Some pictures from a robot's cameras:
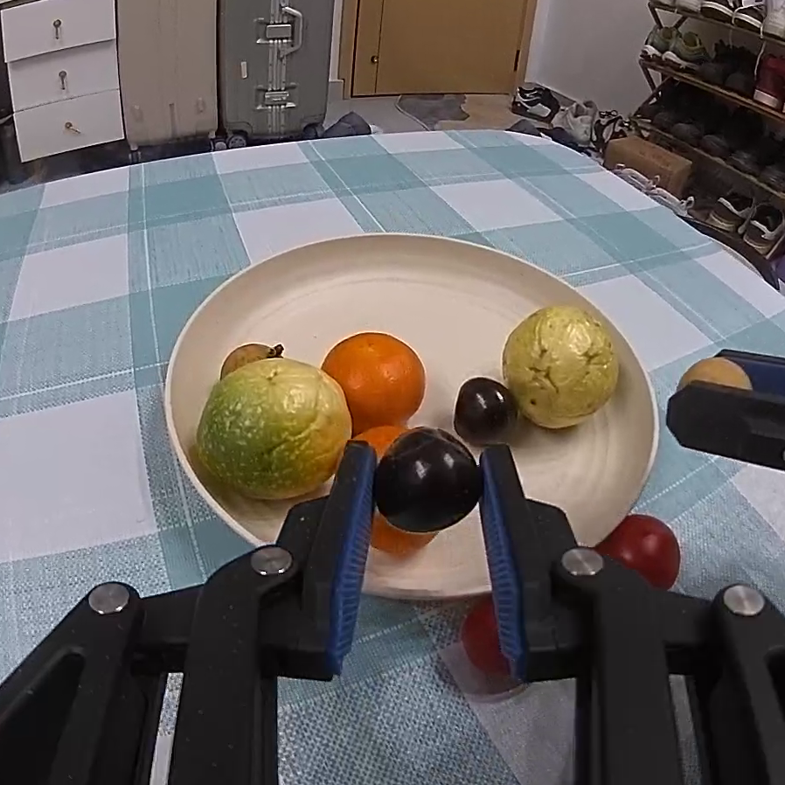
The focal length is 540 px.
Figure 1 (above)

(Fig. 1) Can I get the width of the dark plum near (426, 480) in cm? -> 2.4
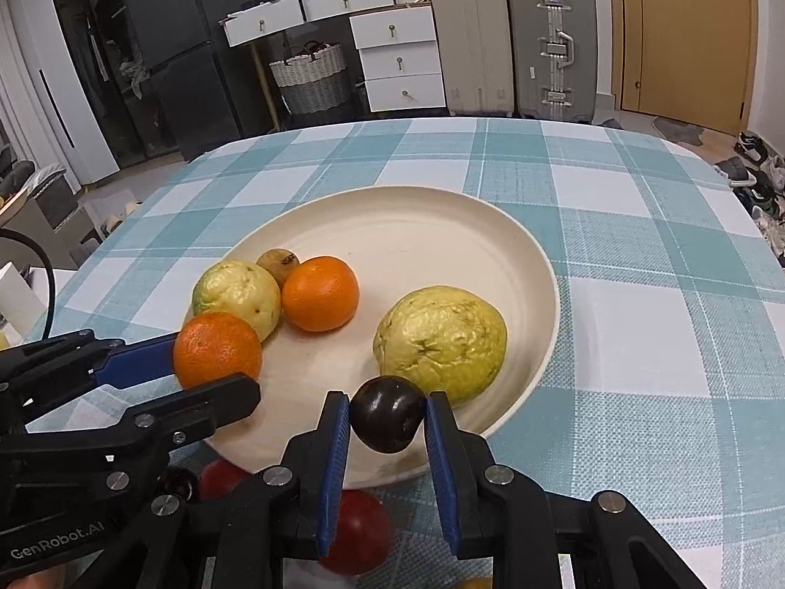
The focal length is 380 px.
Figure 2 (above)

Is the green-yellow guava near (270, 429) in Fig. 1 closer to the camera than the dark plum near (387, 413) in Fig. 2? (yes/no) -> no
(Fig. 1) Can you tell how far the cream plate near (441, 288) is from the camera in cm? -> 28.7
